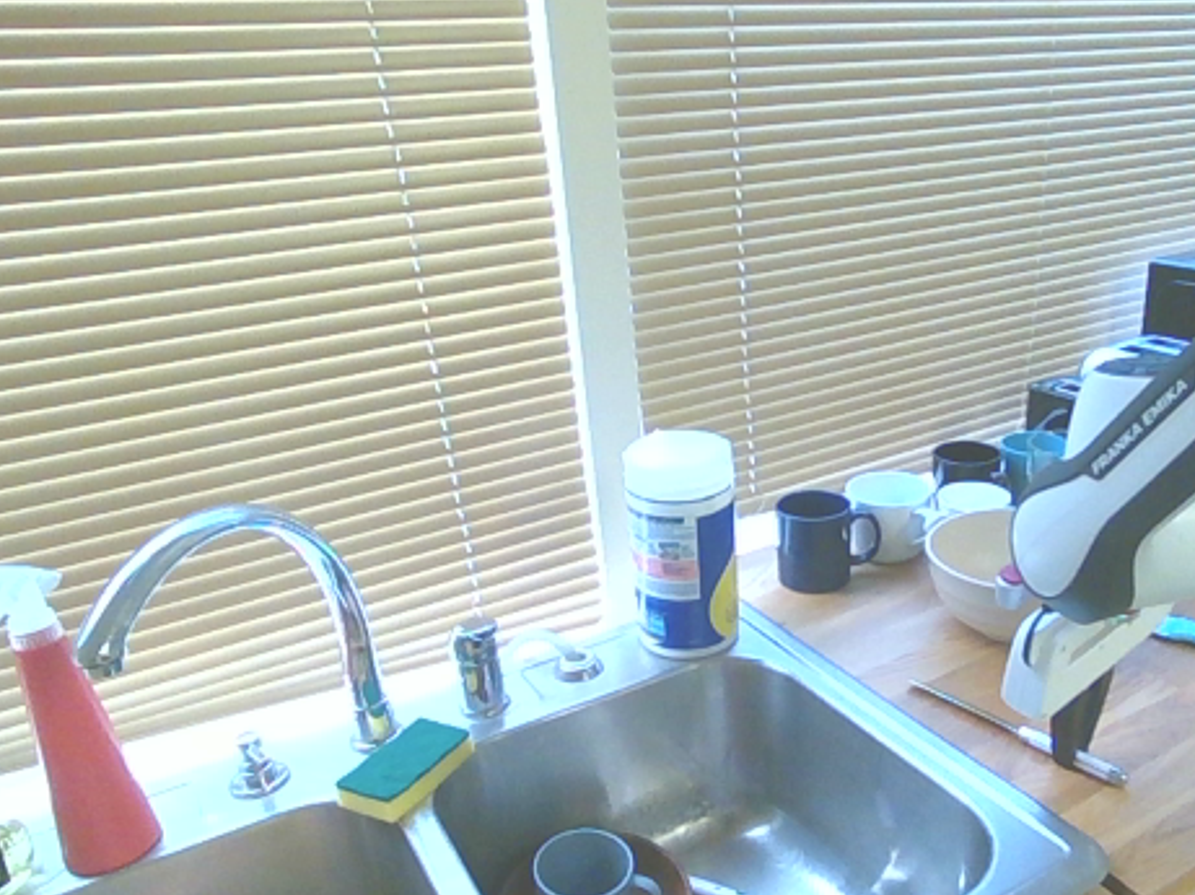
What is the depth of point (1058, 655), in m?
0.73
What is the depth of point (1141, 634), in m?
0.83
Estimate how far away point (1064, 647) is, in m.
0.73
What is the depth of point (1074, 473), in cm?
59.9
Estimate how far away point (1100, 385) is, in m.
0.69
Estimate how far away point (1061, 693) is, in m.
0.76
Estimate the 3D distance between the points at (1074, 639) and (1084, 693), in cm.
9.2
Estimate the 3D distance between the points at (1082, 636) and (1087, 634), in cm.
0.8
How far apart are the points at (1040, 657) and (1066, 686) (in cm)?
4.9
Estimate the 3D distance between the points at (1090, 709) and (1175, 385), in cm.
39.4
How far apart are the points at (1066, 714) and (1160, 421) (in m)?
0.35
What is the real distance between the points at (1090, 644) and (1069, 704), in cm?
6.4
